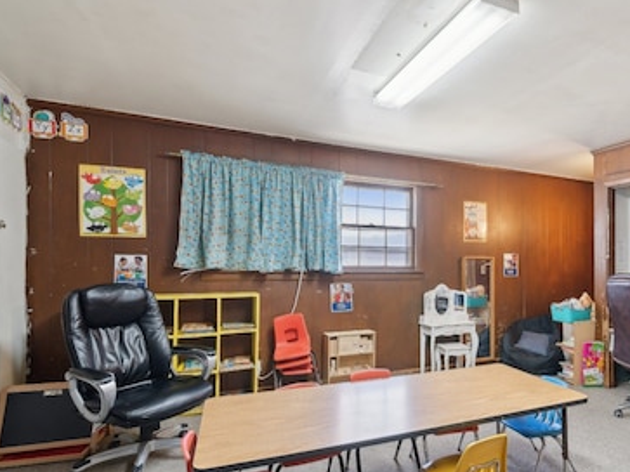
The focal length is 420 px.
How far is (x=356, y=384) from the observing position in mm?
2329

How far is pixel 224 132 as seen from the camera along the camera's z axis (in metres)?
4.18

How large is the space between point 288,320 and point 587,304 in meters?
3.12

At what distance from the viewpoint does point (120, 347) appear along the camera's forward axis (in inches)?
124

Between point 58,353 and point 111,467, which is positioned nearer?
point 111,467

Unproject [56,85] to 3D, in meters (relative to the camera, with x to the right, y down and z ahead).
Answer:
(-1.71, -1.02, 3.51)

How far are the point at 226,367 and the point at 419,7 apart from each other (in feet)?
10.2

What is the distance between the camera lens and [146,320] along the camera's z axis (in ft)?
10.7

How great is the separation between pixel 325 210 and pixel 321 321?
1113 mm

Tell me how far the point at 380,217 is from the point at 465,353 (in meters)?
1.74

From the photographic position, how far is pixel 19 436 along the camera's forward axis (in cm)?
302

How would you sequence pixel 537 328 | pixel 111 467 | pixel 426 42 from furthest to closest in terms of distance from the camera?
pixel 537 328 > pixel 111 467 > pixel 426 42

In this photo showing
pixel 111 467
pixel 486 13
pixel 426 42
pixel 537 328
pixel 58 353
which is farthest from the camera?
pixel 537 328

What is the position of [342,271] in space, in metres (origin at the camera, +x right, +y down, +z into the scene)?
(0.34, 0.37, 4.29)

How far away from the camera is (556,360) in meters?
4.04

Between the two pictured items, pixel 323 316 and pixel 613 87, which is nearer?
pixel 613 87

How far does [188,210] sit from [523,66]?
9.45 ft

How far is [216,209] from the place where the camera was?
3948 millimetres

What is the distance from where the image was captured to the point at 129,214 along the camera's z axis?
12.9 ft

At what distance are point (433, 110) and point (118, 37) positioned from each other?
2.04 metres

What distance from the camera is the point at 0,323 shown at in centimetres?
328

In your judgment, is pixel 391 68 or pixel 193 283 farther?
pixel 193 283

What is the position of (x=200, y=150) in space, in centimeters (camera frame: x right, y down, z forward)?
(-93, -75, 412)
